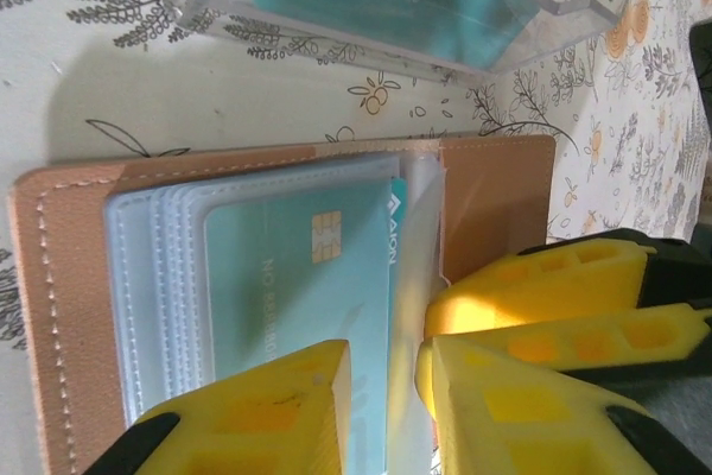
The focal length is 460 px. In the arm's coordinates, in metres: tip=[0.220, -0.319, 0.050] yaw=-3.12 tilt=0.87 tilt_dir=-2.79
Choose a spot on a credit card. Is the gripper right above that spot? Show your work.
Credit card: pixel (297, 285)
Spot straight below the gripper: (328, 329)
Gap right in the image ≈ -0.008 m
Gap up in the image ≈ 0.013 m
Image right, in the arm's axes = (cos(yaw), sin(yaw)) = (cos(-3.12), sin(-3.12)) = (-1.000, -0.022)
Image up, in the arm's axes = (-sin(yaw), cos(yaw)) = (0.022, -1.000)
Move = gap right * image right + gap up * image up = -0.008 * (-1.000, -0.022) + 0.013 * (0.022, -1.000) = (0.008, -0.013) m
New position = tip + move = (0.220, -0.319) + (0.008, -0.013) = (0.228, -0.332) m
Distance to move = sqrt(0.008^2 + (-0.013)^2) = 0.015 m
Lined up (within 0.02 m)? 0.015 < 0.02, so yes
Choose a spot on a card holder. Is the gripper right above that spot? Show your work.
Card holder: pixel (498, 190)
Spot straight below the gripper: (328, 329)
Gap right in the image ≈ 0.074 m
Gap up in the image ≈ 0.021 m
Image right, in the arm's axes = (cos(yaw), sin(yaw)) = (cos(-3.12), sin(-3.12)) = (-1.000, -0.022)
Image up, in the arm's axes = (-sin(yaw), cos(yaw)) = (0.022, -1.000)
Move = gap right * image right + gap up * image up = 0.074 * (-1.000, -0.022) + 0.021 * (0.022, -1.000) = (-0.074, -0.023) m
New position = tip + move = (0.220, -0.319) + (-0.074, -0.023) = (0.146, -0.342) m
Distance to move = sqrt((-0.074)^2 + (-0.023)^2) = 0.077 m
Lined up (within 0.02 m)? 0.077 >= 0.02, so no
